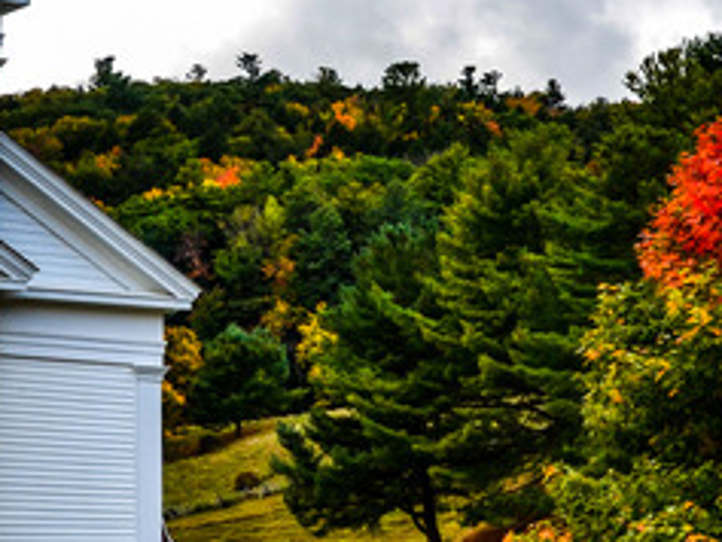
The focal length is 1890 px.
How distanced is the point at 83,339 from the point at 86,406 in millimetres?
1017

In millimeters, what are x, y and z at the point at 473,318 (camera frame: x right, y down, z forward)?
(3710, 1553, 62798)

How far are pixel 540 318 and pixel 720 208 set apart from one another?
1339 centimetres

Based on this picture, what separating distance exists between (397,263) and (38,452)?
4224cm

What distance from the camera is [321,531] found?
69677mm

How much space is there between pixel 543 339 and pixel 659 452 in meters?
37.7

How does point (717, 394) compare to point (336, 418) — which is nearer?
point (717, 394)

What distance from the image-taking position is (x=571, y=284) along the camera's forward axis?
57.4 meters

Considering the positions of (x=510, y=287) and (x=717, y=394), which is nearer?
(x=717, y=394)

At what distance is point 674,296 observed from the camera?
1873cm

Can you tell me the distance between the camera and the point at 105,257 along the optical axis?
29.1 metres

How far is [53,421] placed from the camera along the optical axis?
28.3 m

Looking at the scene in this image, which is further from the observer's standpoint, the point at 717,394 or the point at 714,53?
the point at 714,53

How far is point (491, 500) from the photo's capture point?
60.0 metres

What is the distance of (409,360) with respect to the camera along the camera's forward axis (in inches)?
2593

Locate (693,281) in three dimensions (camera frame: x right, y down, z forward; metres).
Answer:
(3.32, 0.10, 19.09)

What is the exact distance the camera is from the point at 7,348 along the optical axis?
27823mm

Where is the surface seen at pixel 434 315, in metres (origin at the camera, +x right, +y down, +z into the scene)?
(2.56, 1.55, 66.86)

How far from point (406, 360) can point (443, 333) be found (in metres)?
3.12

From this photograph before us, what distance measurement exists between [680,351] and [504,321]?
143 feet

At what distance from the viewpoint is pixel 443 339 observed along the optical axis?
62.8m
